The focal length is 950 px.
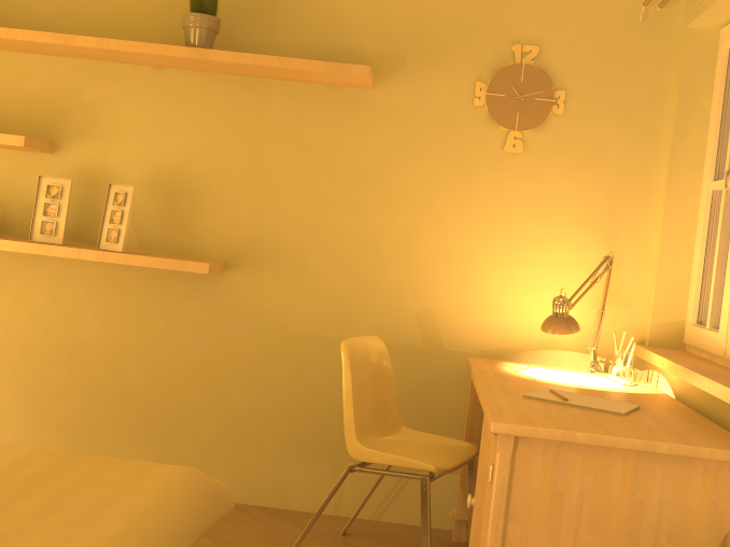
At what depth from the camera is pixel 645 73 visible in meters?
3.78

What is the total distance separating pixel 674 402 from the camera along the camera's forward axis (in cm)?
309

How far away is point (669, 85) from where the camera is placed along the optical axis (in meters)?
3.77

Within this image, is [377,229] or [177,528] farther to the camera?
[377,229]

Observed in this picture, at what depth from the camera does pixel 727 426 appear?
107 inches

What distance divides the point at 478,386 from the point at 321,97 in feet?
4.88

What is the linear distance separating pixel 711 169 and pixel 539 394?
4.37ft

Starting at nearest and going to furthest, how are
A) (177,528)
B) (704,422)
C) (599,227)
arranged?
(177,528) → (704,422) → (599,227)

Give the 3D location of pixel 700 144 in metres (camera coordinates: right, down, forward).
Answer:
(1.32, -0.51, 3.72)

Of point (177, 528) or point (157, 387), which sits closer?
point (177, 528)

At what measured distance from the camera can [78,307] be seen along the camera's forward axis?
12.9ft

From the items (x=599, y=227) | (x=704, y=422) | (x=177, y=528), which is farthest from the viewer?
(x=599, y=227)

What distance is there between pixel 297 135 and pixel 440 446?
1.37 metres

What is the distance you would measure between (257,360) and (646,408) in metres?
1.65

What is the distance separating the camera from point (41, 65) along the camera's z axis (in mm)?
3929

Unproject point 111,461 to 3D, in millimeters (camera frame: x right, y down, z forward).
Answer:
(-718, 532, 2726)

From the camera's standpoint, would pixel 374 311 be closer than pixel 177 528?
No

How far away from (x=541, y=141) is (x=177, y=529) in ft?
7.18

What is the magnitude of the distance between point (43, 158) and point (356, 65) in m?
1.38

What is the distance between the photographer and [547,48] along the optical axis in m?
3.80

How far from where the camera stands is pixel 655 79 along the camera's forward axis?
3775mm

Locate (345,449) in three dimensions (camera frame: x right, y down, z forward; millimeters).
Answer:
(-81, 715, 3895)

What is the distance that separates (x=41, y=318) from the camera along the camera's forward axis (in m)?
3.96
